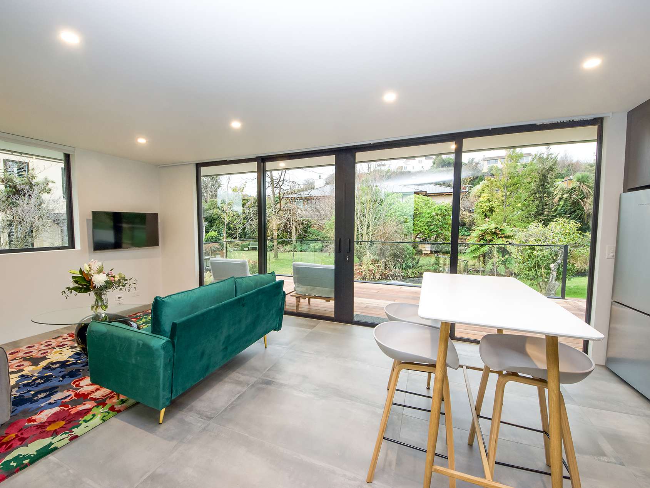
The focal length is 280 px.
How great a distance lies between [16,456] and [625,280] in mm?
4845

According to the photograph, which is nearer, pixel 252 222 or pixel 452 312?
pixel 452 312

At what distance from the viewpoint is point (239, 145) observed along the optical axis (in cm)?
372

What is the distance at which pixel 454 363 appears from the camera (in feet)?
4.98

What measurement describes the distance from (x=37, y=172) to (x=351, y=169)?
4.17 meters

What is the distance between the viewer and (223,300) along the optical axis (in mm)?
2487

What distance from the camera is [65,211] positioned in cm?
375

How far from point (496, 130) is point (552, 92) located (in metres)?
0.86

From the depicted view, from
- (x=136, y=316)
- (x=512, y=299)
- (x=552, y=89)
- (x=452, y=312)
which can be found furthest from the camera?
(x=136, y=316)

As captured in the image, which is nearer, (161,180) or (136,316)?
(136,316)

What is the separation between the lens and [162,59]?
67.8 inches

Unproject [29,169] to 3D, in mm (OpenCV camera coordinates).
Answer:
(-3830, -966, 3381)

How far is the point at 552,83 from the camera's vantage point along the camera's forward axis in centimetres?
217

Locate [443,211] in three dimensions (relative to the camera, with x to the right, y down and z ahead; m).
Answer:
(1.44, -0.40, 3.51)

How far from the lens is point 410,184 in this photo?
3639 mm

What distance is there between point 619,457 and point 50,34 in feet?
13.7

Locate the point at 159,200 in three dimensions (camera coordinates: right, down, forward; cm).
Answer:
(-310, -81, 502)

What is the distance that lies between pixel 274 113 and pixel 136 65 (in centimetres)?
115

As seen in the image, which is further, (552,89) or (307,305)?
(307,305)

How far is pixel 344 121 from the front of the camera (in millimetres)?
2900

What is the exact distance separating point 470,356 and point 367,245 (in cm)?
174

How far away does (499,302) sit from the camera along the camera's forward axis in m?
1.56

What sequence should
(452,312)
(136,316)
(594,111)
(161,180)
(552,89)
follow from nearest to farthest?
(452,312)
(552,89)
(594,111)
(136,316)
(161,180)
